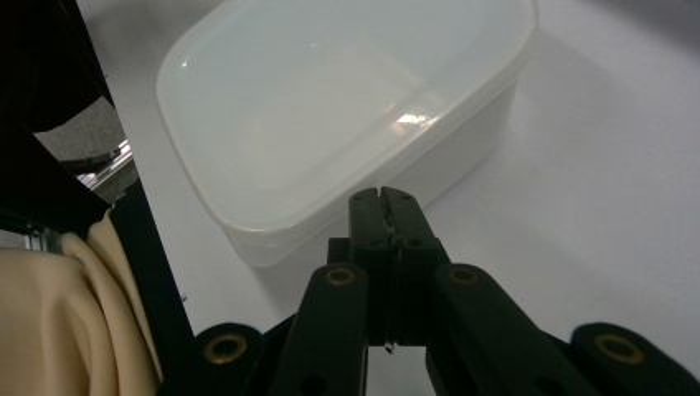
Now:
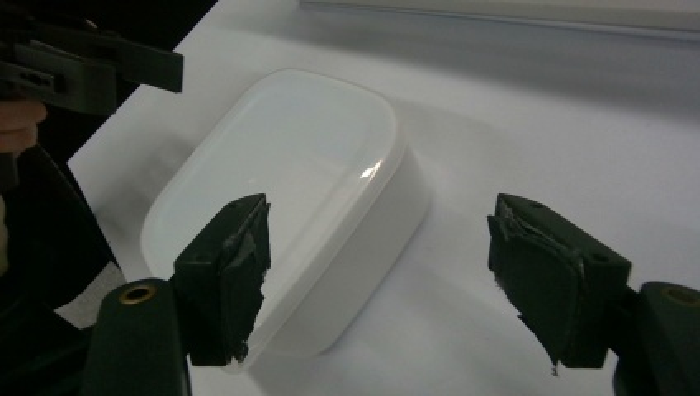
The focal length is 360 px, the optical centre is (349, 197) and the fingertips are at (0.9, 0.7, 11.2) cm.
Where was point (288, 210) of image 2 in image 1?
[340, 108]
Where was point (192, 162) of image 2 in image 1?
[234, 3]
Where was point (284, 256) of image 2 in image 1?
[324, 164]
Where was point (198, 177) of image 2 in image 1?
[240, 27]
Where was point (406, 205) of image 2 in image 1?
[480, 137]
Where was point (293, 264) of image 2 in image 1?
[336, 176]
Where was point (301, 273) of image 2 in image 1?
[347, 188]
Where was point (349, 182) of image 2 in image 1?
[425, 99]
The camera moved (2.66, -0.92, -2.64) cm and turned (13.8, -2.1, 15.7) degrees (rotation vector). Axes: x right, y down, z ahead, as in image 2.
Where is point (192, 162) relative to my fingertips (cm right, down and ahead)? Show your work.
Match in image 1: (234, 3)
Lens distortion: small
With the camera's turn undone = (234, 3) rotated by (-13.8, 2.1, -15.7) degrees = (224, 136)
Parallax in x = 224 − 192 = 32 px
Pixels from centre = 224 − 349 = -125 px
Depth = (focal length × move right − pixels from centre × move ahead) / parallax = (360 × 2.66 − (-125) × (-2.64)) / 32 = (957.6 − 330) / 32 = 627.6 / 32 = 19.6 cm
Right of the camera = (x − centre x) × depth / focal length = (192 − 349) × 19.6 / 360 = -8.5 cm
Down from the camera = (y − centre y) × depth / focal length = (162 − 197) × 19.6 / 360 = -1.9 cm
From the fingertips = (right, down, depth) − fingertips = (-8.5, -1.9, 19.6) − (0.9, 0.7, 11.2) = (-9.4, -2.6, 8.4) cm
Would closing now pinch that exact spot? no
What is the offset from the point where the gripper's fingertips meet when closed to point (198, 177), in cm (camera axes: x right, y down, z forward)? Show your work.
Match in image 1: (240, 27)
Lens distortion: small
With the camera's turn undone = (240, 27) rotated by (-13.8, 2.1, -15.7) degrees = (234, 154)
Parallax in x = 234 − 198 = 36 px
Pixels from centre = 234 − 349 = -115 px
Depth = (focal length × move right − pixels from centre × move ahead) / parallax = (360 × 2.66 − (-115) × (-2.64)) / 36 = (957.6 − 303.6) / 36 = 654 / 36 = 18.2 cm
Right of the camera = (x − centre x) × depth / focal length = (198 − 349) × 18.2 / 360 = -7.6 cm
Down from the camera = (y − centre y) × depth / focal length = (177 − 197) × 18.2 / 360 = -1.0 cm
From the fingertips = (right, down, depth) − fingertips = (-7.6, -1.0, 18.2) − (0.9, 0.7, 11.2) = (-8.5, -1.7, 7.0) cm
Would closing now pinch that exact spot? no
